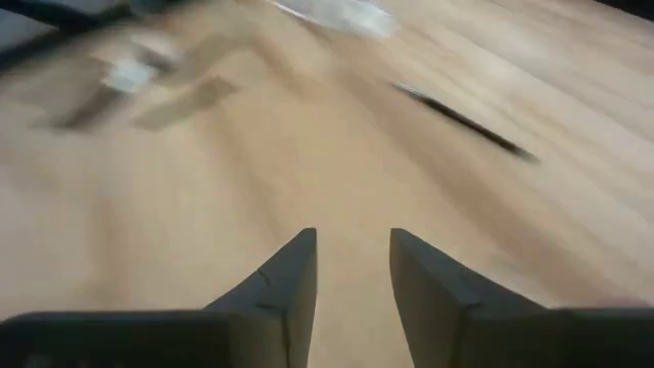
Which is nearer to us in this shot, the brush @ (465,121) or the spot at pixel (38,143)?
The brush @ (465,121).
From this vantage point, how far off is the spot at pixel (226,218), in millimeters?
257 millimeters.
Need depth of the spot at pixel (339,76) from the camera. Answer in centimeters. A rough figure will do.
33 centimeters.
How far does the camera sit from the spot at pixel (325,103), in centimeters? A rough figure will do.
31 centimeters.
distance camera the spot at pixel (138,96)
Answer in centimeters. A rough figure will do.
37 centimeters.
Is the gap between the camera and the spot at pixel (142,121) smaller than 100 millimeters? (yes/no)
No.
